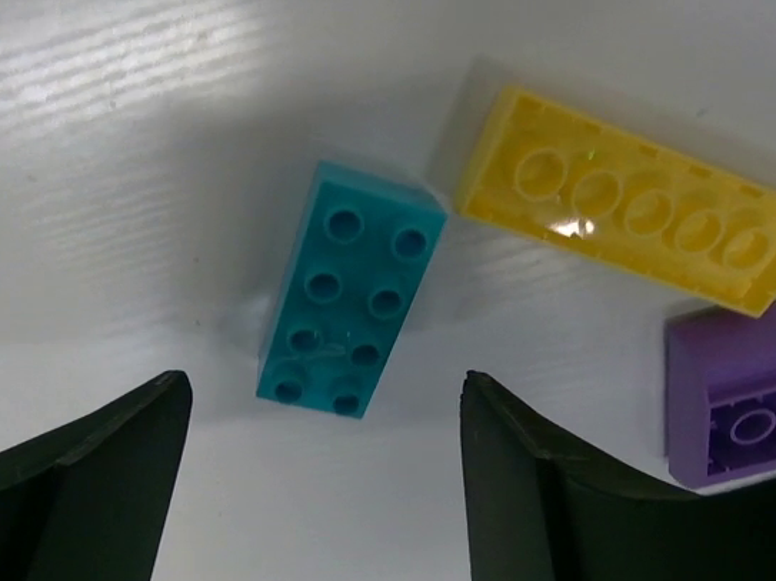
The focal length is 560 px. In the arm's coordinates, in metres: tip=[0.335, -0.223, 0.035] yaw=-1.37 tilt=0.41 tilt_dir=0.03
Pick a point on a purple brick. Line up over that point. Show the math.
Purple brick: at (725, 356)
Spot straight below the gripper: (307, 382)
Gap right in the image: about 0.119 m
Gap up in the image: about 0.003 m
Image right, in the arm's axes = (cos(yaw), sin(yaw)) = (cos(-1.37), sin(-1.37)) = (0.199, -0.980)
Image up, in the arm's axes = (-sin(yaw), cos(yaw)) = (0.980, 0.199)
Move = gap right * image right + gap up * image up = 0.119 * (0.199, -0.980) + 0.003 * (0.980, 0.199) = (0.027, -0.116) m
Target = tip + move = (0.335, -0.223) + (0.027, -0.116) = (0.362, -0.339) m
Length of the move = sqrt(0.027^2 + (-0.116)^2) = 0.119 m
Already lined up (within 0.02 m)? 0.119 >= 0.02, so no
